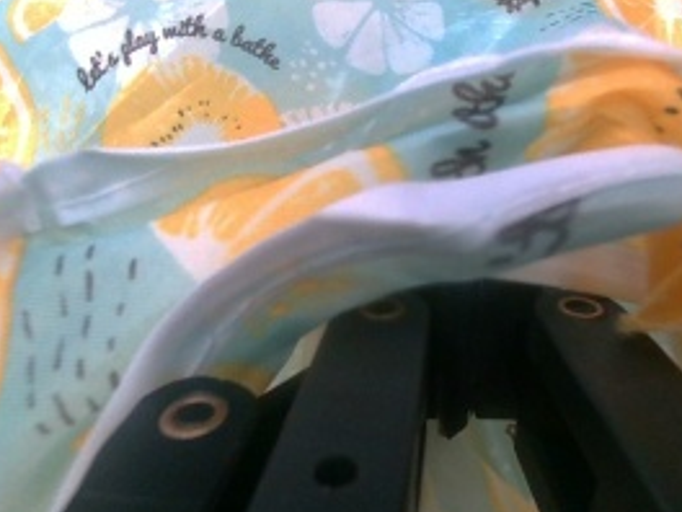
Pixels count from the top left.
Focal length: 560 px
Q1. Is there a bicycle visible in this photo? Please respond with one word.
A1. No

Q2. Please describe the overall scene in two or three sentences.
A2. A light blue material printed with orange and yellow fruit slices, white shapes and dark lettering fills most of the view. Its pale edges form folds across the middle of the scene. Black gripper parts with round holes extend from the bottom of the image toward the material.

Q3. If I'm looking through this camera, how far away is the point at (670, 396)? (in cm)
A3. Looking through the camera, the point at (670, 396) is about 5.9 centimetres away.

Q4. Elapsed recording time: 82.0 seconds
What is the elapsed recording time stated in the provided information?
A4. The elapsed recording time is 82.0 seconds.

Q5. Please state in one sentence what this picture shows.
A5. The picture shows a close view of light blue fabric with a citrus fruit print and pale edging, with black gripper parts in front of it.

